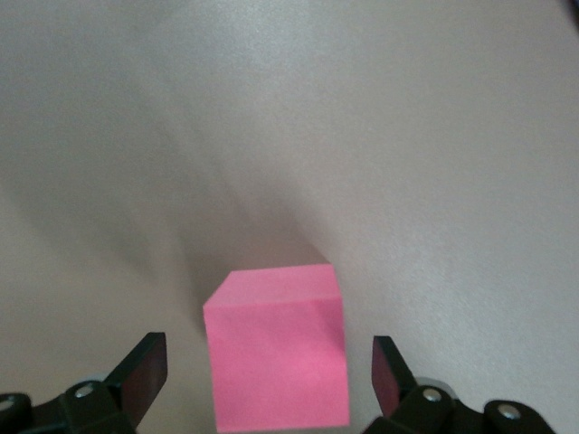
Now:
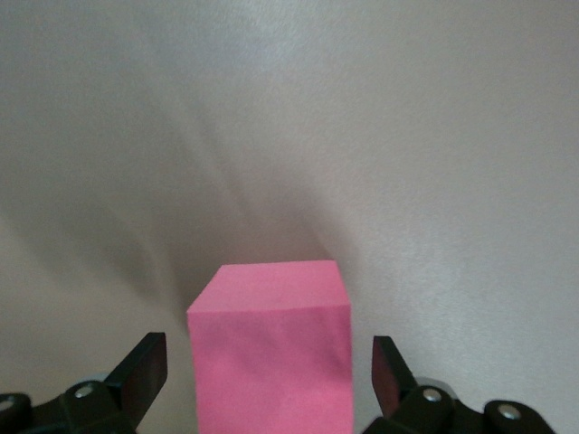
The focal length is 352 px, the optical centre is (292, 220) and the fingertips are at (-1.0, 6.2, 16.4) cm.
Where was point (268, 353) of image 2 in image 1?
[272, 341]
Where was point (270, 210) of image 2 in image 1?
[271, 221]
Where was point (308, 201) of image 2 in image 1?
[305, 211]
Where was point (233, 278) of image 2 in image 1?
[241, 281]
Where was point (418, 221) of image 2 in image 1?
[404, 227]
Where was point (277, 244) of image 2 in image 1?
[278, 250]
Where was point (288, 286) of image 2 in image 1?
[289, 285]
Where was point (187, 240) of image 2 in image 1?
[198, 248]
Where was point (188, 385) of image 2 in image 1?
[203, 372]
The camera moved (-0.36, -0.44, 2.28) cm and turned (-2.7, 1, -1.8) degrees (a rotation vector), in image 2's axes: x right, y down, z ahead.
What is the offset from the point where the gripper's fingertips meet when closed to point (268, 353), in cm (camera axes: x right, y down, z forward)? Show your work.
Match in image 1: (272, 341)
Lens distortion: small
Without the rotation = (272, 341) rotated by (2.7, -1, 1.8) degrees = (263, 322)
Shift in y = 322 - 353 = -31 px
Pixels from centre = 322 - 220 = 102 px
Depth = (focal length * move down - pixels from centre * move ahead) / shift = (352 * (-0.44) - 102 * 2.28) / (-31) = (-154.88 - 232.56) / (-31) = -387.44 / (-31) = 12.5 cm
Right of the camera = (x - centre x) * depth / focal length = (268 - 292) * 12.5 / 352 = -0.9 cm
Down from the camera = (y - centre y) * depth / focal length = (353 - 220) * 12.5 / 352 = 4.7 cm
From the fingertips = (right, down, depth) - fingertips = (-0.9, 4.7, 12.5) - (-1.0, 6.2, 16.4) = (0.1, -1.5, -3.9) cm
Would closing now pinch that exact spot? no
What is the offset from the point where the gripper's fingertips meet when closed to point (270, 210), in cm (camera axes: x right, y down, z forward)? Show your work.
Match in image 1: (271, 221)
Lens distortion: small
Without the rotation = (271, 221) rotated by (2.7, -1, 1.8) degrees = (265, 204)
Shift in y = 204 - 210 = -6 px, too small to triangulate
Estimated depth ≈ 17.8 cm
Right of the camera = (x - centre x) * depth / focal length = (270 - 292) * 17.8 / 352 = -1.1 cm
Down from the camera = (y - centre y) * depth / focal length = (210 - 220) * 17.8 / 352 = -0.5 cm
From the fingertips = (right, down, depth) - fingertips = (-1.1, -0.5, 17.8) - (-1.0, 6.2, 16.4) = (-0.1, -6.7, 1.4) cm
Would closing now pinch that exact spot? no
